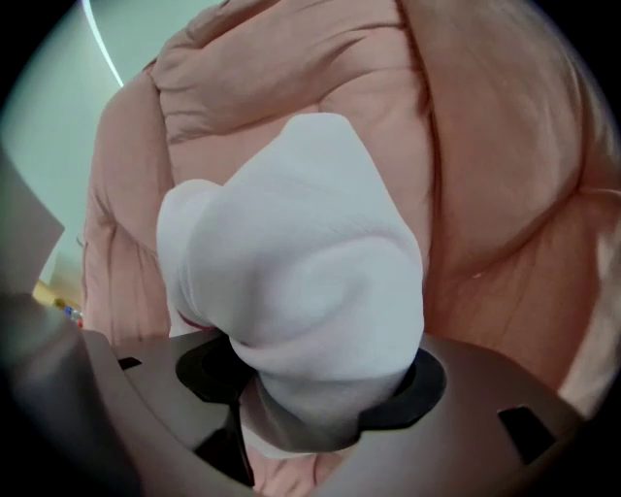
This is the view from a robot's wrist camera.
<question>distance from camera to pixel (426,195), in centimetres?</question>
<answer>9.5 centimetres</answer>
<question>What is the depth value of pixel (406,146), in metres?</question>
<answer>0.089 metres</answer>
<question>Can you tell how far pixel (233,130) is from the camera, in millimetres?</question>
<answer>144 millimetres</answer>
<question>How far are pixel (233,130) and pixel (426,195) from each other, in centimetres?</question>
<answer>22.3 centimetres</answer>
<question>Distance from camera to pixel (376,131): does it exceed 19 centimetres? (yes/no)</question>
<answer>no</answer>
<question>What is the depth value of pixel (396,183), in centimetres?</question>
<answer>10.1 centimetres</answer>
